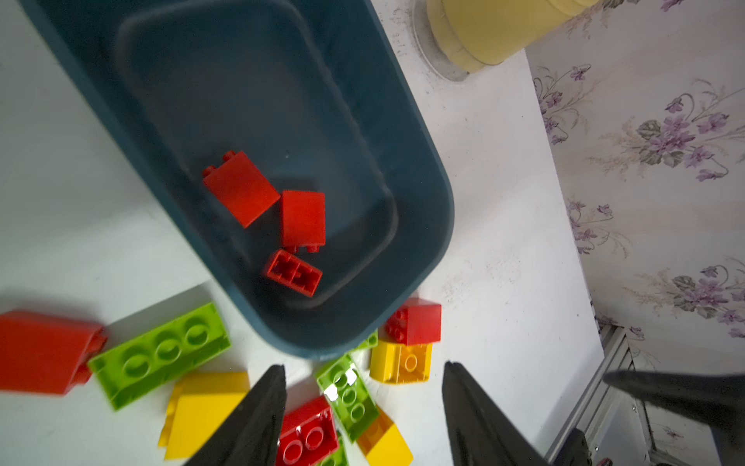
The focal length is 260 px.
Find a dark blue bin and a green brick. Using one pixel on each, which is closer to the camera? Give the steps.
Dark blue bin: pixel (275, 80), depth ≈ 20.4 cm
Green brick: pixel (164, 353), depth ≈ 16.1 cm
Comparison: 16.1 < 20.4
Closer to the camera: green brick
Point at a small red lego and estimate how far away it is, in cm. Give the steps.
Position in the image: (236, 181)
Edge pixels: (221, 202), (258, 170)
Size in pixels = √((258 - 221)² + (202 - 170)²) = 49 px
Real size ≈ 3.1 cm
Depth = focal length × real size / size in pixels = 260 × 3.1 / 49 = 16.4 cm
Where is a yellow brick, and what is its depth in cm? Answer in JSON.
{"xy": [208, 395], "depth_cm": 15.3}
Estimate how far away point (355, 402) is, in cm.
22.1
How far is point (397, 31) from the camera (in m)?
0.27
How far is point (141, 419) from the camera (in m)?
0.16
